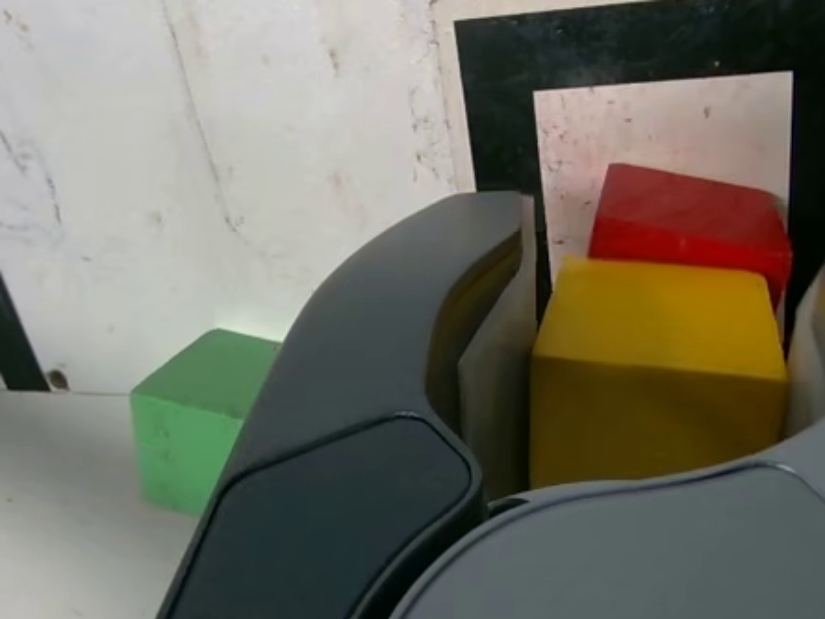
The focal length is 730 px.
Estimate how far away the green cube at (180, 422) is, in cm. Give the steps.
True size ≈ 5.3 cm
Opposite edges: (145, 497), (224, 331)
Size in the image = √((224 - 145)² + (497 - 331)²) = 184 px
Depth = focal length · true size / size in the image = 730 · 5.3 / 184 = 21.0 cm
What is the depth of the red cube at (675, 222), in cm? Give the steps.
True size ≈ 4.1 cm
Opposite edges: (599, 201), (790, 256)
Size in the image = √((790 - 599)² + (256 - 201)²) = 199 px
Depth = focal length · true size / size in the image = 730 · 4.1 / 199 = 15.0 cm
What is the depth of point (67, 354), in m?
0.253
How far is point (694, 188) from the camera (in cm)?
17.1
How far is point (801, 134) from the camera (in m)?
0.169
